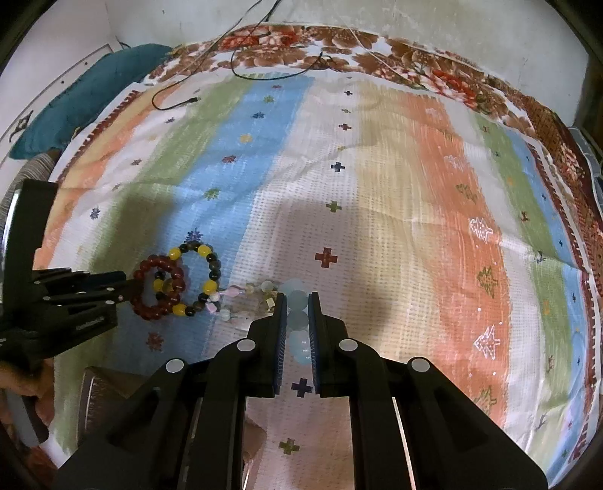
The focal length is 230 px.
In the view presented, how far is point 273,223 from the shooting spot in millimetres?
226

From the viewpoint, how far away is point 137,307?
177 mm

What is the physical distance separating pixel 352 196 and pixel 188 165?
0.22m

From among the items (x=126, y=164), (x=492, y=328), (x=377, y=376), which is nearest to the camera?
(x=377, y=376)

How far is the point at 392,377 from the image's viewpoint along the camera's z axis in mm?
66

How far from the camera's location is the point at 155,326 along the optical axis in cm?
17.8

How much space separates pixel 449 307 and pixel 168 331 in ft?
0.87

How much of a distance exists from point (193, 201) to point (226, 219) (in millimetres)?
56

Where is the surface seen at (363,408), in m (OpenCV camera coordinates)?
(0.017, 0.044, 0.050)

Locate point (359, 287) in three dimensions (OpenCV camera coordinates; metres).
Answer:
(0.050, 0.035, 0.193)

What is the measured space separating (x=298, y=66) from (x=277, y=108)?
239mm

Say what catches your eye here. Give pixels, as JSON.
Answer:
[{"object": "pale blue bracelet", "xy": [298, 328]}]

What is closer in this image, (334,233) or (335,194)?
(334,233)

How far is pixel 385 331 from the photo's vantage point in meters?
0.17

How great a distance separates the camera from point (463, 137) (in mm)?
323

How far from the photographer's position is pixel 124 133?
1.131 feet

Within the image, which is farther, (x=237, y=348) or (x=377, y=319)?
(x=377, y=319)

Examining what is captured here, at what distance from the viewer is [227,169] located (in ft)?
0.88
